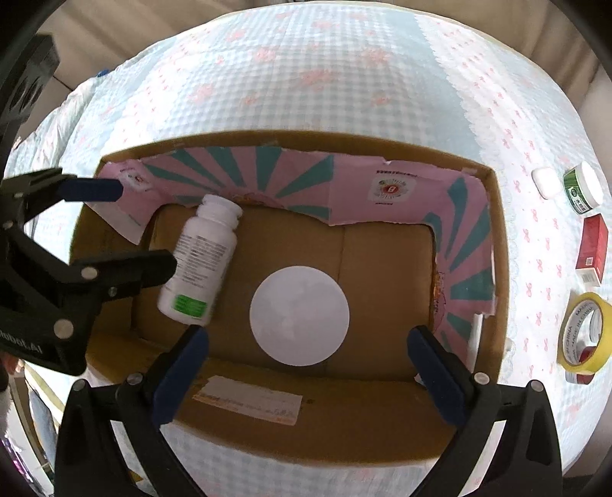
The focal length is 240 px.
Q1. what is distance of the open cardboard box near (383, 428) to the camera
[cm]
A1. 10.0 cm

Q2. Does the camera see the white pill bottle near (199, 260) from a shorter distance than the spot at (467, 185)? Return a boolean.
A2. false

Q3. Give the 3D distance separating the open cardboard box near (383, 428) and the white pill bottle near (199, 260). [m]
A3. 0.164 m

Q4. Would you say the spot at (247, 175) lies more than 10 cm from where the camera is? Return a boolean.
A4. true

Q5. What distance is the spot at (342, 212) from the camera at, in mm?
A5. 170 mm

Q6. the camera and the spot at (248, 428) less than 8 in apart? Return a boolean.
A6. true

